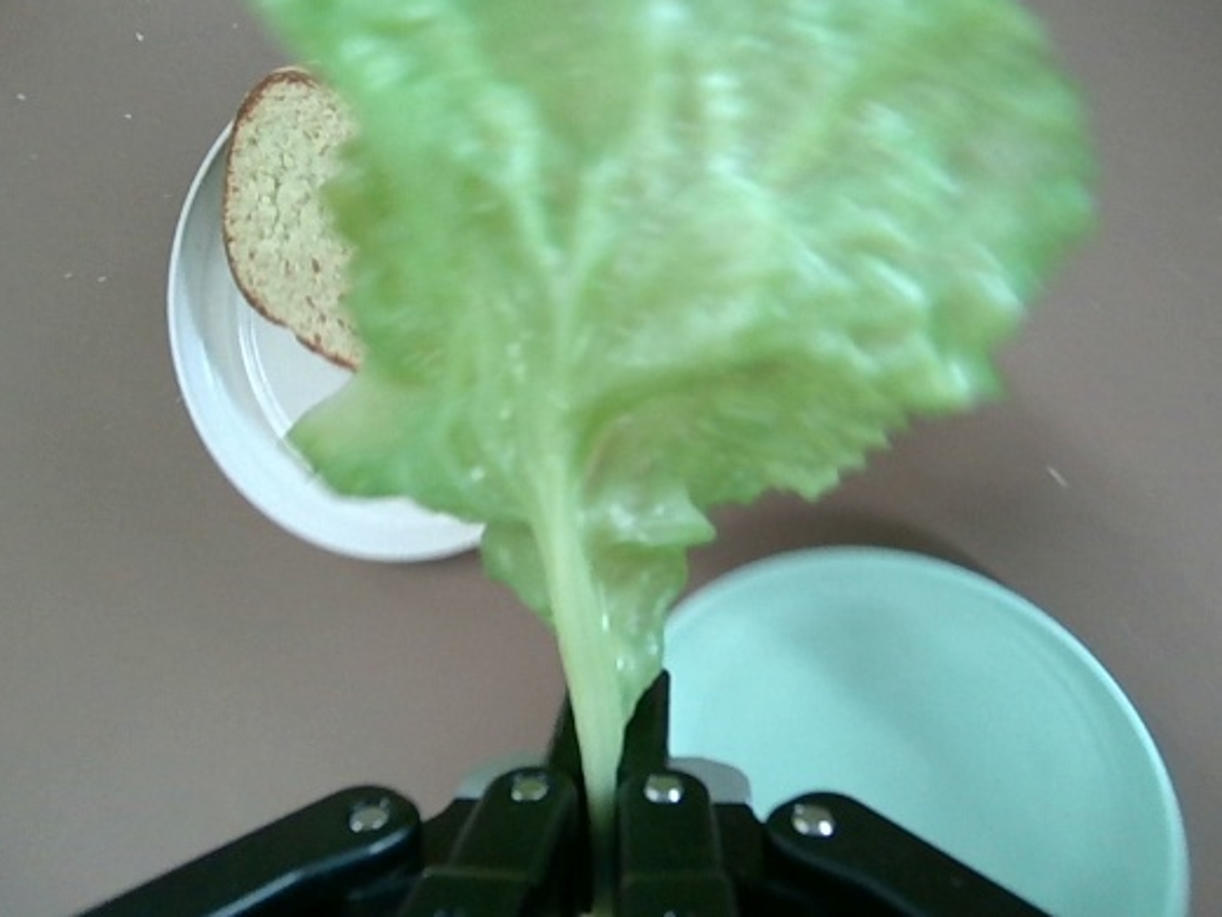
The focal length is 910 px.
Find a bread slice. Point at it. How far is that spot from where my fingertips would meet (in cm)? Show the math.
Where the fingertips would meet: pixel (623, 725), depth: about 16.4 cm
Bread slice: pixel (284, 249), depth: about 35.4 cm
Forward = object depth - fingertip depth = 35.4 - 16.4 = 19.0 cm
Right of the fingertips: about -14.5 cm
Down from the fingertips: about -11.7 cm
Straight-line distance = sqrt(forward^2 + right^2 + down^2) = sqrt(19.0^2 + (-14.5)^2 + (-11.7)^2) = 26.6 cm
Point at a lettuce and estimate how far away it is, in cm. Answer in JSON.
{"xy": [711, 186], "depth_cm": 11.0}
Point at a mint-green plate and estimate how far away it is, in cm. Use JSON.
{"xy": [873, 674], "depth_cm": 32.3}
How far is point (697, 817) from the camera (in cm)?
11.2
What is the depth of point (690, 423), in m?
0.127
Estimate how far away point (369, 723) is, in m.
0.381
